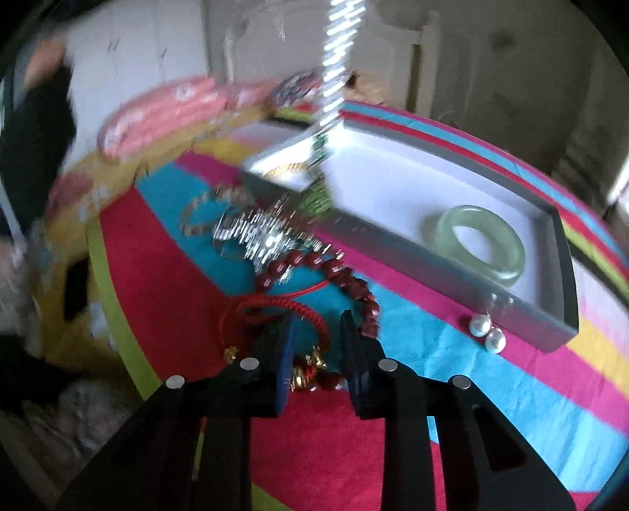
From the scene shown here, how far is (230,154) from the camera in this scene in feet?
0.938

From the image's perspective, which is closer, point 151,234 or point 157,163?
point 151,234

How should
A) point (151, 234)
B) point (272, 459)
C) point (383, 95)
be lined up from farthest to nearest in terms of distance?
point (383, 95)
point (151, 234)
point (272, 459)

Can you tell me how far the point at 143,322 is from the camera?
13.0 centimetres

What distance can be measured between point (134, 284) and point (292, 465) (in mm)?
168

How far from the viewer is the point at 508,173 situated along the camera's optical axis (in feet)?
0.893

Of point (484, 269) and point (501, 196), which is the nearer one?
point (484, 269)

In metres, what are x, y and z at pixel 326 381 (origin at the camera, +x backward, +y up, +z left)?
(-0.107, -0.059, -0.005)

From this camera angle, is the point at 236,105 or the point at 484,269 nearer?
the point at 484,269

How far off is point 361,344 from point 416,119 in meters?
0.478

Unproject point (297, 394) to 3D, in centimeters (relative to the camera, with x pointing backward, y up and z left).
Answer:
(-10.6, -6.7, 1.0)

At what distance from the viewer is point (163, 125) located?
2.816ft

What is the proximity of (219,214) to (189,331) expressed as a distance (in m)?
0.110

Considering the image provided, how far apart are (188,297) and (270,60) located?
1684mm

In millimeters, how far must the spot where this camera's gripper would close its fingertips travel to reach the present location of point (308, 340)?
10

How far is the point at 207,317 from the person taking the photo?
0.135 meters

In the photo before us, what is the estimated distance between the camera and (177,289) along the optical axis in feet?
0.486

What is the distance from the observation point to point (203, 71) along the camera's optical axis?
1535mm

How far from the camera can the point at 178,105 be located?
855mm

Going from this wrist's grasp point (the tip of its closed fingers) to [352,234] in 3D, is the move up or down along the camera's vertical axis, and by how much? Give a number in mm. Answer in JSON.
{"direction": "up", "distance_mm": 53}

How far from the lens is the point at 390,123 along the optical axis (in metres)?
0.367

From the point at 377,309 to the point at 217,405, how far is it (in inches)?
3.84

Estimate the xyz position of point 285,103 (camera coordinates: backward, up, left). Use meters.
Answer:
(-0.803, 0.611, 0.124)

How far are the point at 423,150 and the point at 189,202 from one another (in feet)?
0.865

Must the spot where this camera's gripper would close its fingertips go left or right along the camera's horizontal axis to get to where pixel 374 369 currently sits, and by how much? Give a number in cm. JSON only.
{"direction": "right", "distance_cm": 1.9}

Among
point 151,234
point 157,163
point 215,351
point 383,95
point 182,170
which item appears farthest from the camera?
point 383,95

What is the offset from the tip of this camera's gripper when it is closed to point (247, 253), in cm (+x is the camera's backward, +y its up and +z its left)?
(-1.8, 4.0, 4.5)
